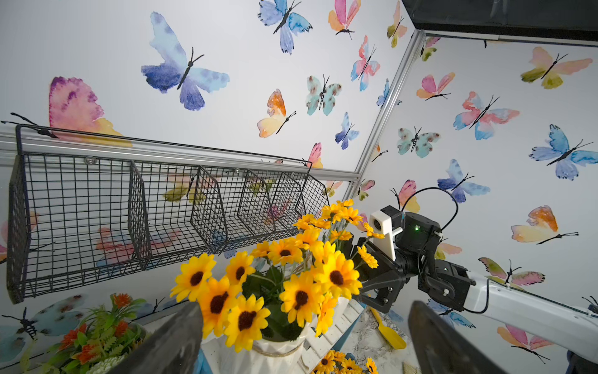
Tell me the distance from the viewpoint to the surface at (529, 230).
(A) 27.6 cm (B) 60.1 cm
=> (B) 60.1 cm
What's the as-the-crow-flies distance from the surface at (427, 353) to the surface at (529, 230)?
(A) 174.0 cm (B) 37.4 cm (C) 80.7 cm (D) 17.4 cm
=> (C) 80.7 cm
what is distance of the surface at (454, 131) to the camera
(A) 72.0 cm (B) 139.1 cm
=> (A) 72.0 cm
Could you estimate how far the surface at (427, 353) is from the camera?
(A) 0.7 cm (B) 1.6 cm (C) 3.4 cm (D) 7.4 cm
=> (D) 7.4 cm
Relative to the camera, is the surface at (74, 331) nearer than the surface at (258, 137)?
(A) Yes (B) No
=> (A) Yes
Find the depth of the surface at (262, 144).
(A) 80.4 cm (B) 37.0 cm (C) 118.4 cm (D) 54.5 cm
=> (D) 54.5 cm
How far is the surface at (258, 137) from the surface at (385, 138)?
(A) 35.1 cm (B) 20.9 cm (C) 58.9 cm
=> (C) 58.9 cm
